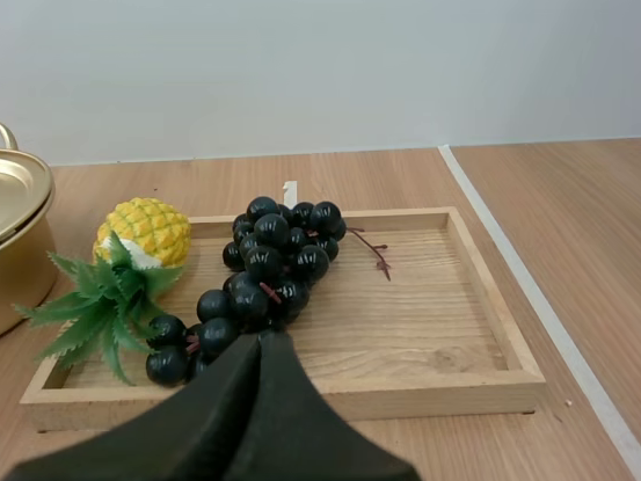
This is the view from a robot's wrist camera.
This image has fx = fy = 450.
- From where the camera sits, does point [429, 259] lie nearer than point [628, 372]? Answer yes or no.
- No
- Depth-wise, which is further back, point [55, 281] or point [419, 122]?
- Point [419, 122]
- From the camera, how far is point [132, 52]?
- 41.1 centimeters
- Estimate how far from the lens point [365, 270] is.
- 31.6 centimeters
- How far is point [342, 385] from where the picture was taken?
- 22.4 centimeters
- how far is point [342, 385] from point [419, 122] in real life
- 32.4 centimeters
